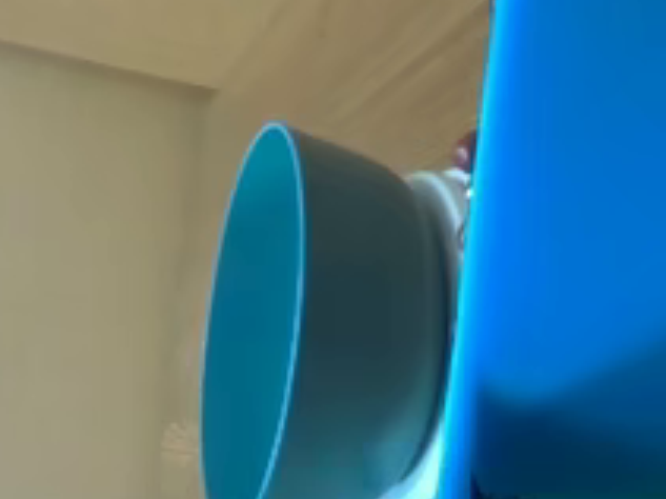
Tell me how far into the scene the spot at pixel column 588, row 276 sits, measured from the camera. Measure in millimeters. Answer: The depth is 90 mm.
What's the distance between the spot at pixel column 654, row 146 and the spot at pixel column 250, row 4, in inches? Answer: About 37.1 in apart.
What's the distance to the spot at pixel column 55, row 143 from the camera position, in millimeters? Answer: About 1289 mm from the camera.
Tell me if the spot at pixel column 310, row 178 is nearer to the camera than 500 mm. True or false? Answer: true
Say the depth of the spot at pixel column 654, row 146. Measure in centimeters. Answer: 9.0 cm, roughly.
